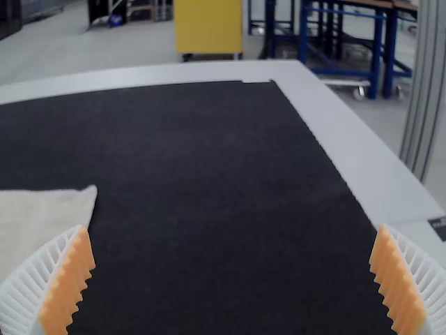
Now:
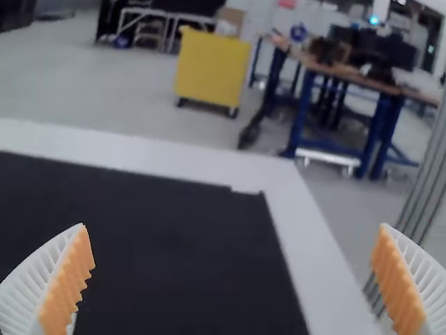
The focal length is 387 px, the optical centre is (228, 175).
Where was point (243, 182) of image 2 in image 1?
[252, 77]
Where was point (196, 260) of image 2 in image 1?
[217, 131]
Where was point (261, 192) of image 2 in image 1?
[272, 80]
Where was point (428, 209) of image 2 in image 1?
[435, 76]
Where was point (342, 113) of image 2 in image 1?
[343, 39]
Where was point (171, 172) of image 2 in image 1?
[181, 80]
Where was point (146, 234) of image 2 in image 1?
[164, 121]
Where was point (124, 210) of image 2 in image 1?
[140, 110]
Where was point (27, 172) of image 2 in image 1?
[42, 107]
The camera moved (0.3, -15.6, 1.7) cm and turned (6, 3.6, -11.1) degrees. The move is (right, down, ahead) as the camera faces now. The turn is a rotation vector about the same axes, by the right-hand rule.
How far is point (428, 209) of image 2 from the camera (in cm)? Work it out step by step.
Same point in image 1: (435, 76)
Lens distortion: too large to triangulate
Depth by eye ≈ 88.4 cm
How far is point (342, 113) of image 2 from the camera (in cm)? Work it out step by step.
Same point in image 1: (343, 39)
Lens distortion: too large to triangulate
Depth by eye ≈ 445.9 cm
